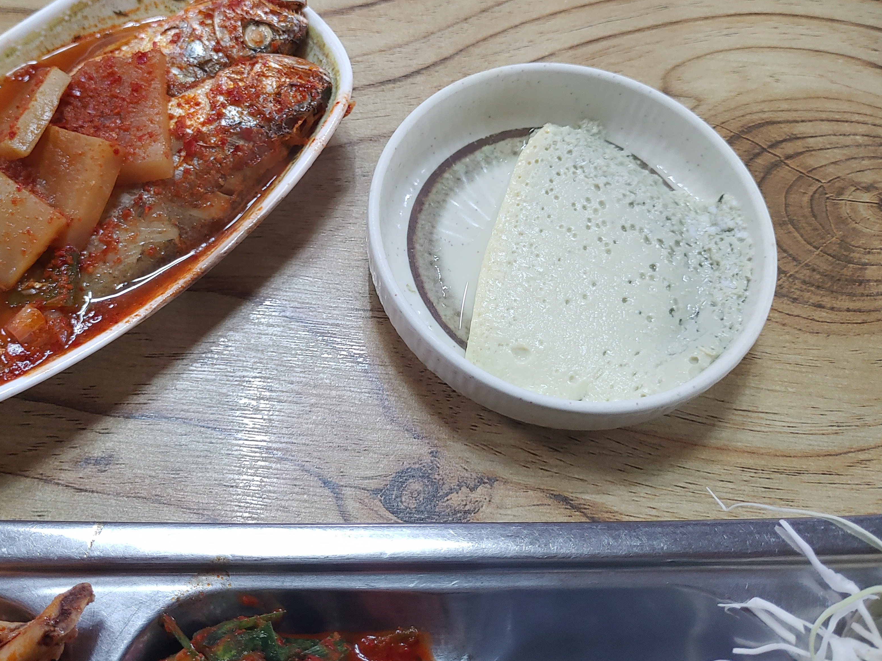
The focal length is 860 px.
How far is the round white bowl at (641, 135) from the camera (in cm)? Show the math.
Opposite edges: (369, 245), (775, 245)
Real size ≈ 12.6 cm
Size in the image = 775 − 369 = 406 px
Depth = focal length × real size / size in the image = 860 × 12.6 / 406 = 26.7 cm
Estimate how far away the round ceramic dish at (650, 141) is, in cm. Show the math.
Opposite edges: (368, 245), (776, 245)
Real size ≈ 12.6 cm
Size in the image = 776 − 368 = 408 px
Depth = focal length × real size / size in the image = 860 × 12.6 / 408 = 26.6 cm
